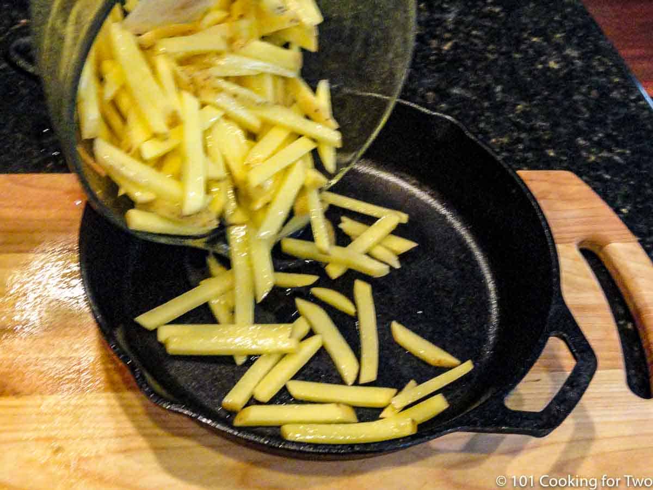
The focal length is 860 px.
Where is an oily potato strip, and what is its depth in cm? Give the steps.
Location: (228, 345)
Edge pixels: (165, 345), (297, 344)
Apparent span = sqrt((297 - 165)^2 + (345 - 344)^2) = 132 px
Real span: about 7.9 cm
Distance from the camera = focal length * real span / apparent span = 860 * 7.9 / 132 = 51.5 cm
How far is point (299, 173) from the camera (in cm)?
53.8
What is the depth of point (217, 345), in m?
0.517
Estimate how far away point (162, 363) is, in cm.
52.5
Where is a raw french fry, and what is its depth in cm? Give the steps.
Location: (222, 330)
Edge pixels: (156, 331), (291, 330)
Apparent span = sqrt((291 - 156)^2 + (331 - 330)^2) = 135 px
Real span: about 8.2 cm
Distance from the camera = focal length * real span / apparent span = 860 * 8.2 / 135 = 52.2 cm
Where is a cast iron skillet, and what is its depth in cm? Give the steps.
Location: (428, 295)
Edge pixels: (99, 323), (558, 275)
Apparent span = sqrt((558 - 99)^2 + (323 - 275)^2) = 462 px
Real span: about 30.2 cm
Distance from the camera = focal length * real span / apparent span = 860 * 30.2 / 462 = 56.2 cm
